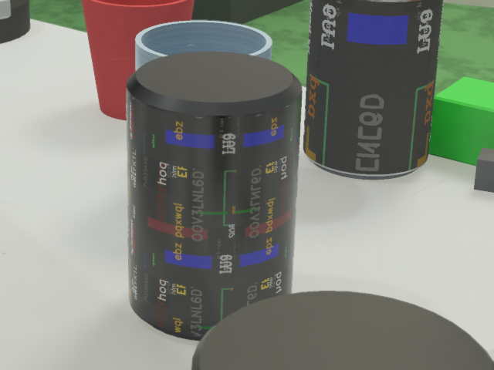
camera depth of the can at [210, 186] - 48.5 cm
deeper object, point [193, 210] vs point [340, 259] - point [340, 259]
point [266, 332] or point [199, 5] nearer camera - point [266, 332]
lens-to-point [403, 362] distance - 30.2 cm
closest between point [150, 206] and point [115, 87] - point [150, 206]
Euclidean point [193, 210]–the can at [210, 186] - 1.3 cm
Euclidean point [266, 332]–point [199, 5] - 295.8 cm
